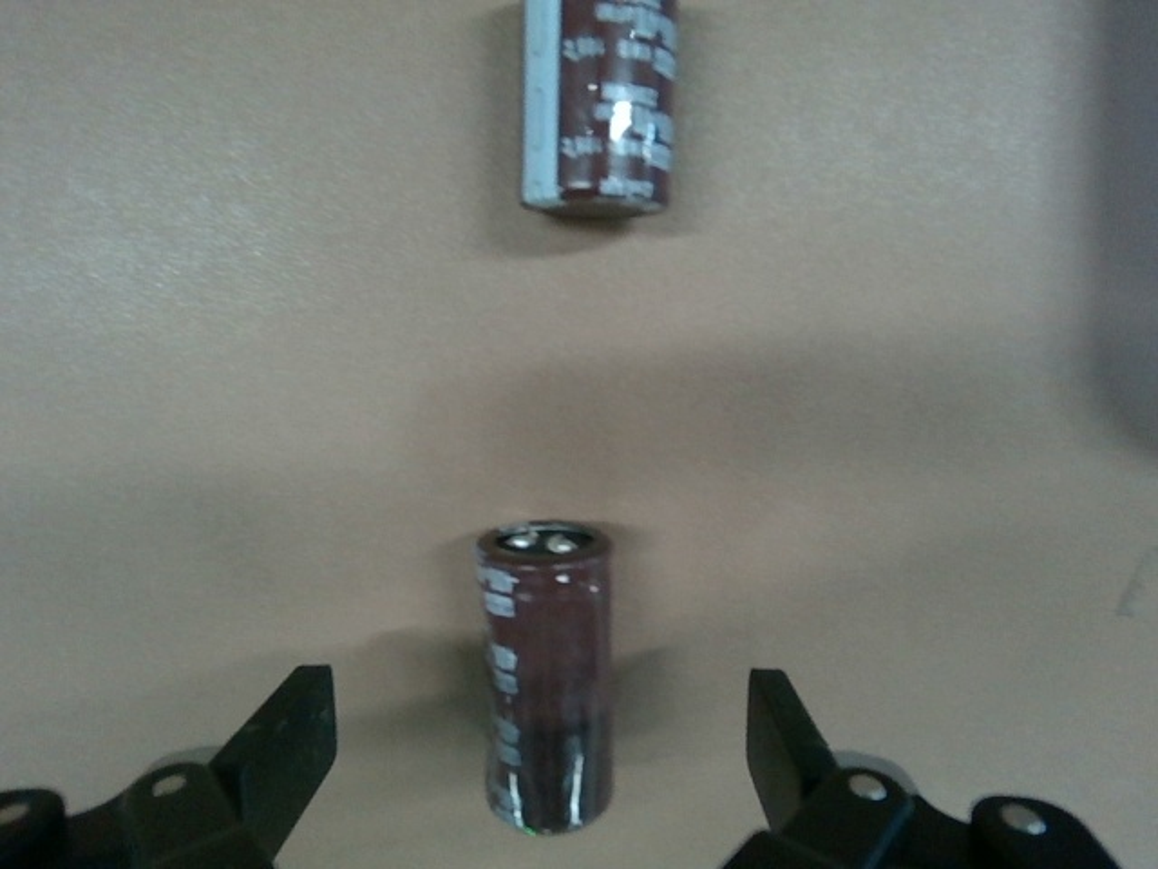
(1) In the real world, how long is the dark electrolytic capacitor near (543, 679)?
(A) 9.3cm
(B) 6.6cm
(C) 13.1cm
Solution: (B)
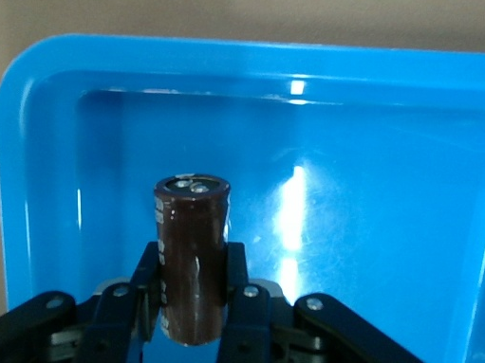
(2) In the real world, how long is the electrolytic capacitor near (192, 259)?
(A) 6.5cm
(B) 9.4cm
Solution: (A)
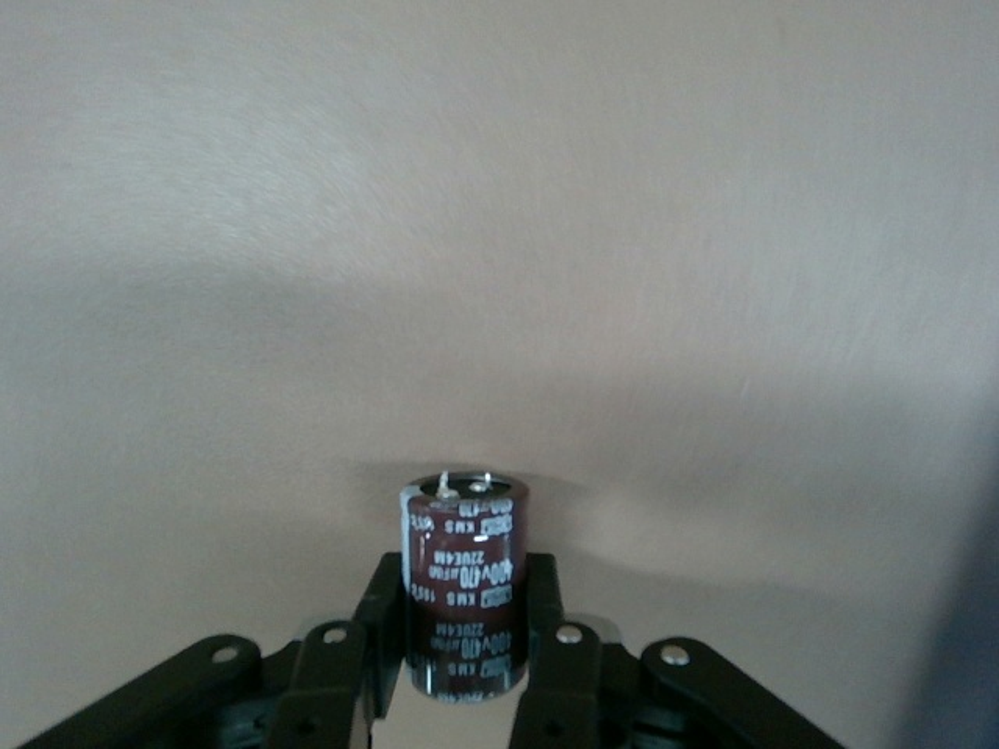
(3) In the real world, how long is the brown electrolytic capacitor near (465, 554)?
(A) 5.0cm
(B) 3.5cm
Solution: (A)
